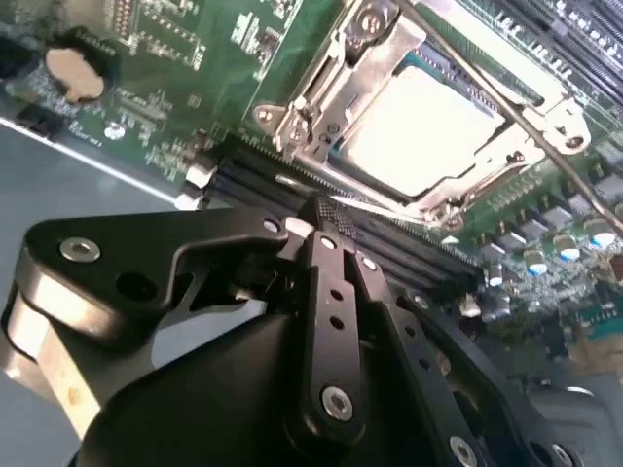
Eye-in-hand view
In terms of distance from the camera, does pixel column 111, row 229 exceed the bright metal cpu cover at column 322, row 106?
no
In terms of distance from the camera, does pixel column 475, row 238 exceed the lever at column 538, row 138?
yes
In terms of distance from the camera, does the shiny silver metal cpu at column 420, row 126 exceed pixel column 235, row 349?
yes
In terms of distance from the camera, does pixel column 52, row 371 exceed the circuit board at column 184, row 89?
no
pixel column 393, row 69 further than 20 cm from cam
no
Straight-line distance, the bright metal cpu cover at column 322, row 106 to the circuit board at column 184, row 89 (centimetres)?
around 5.3 cm
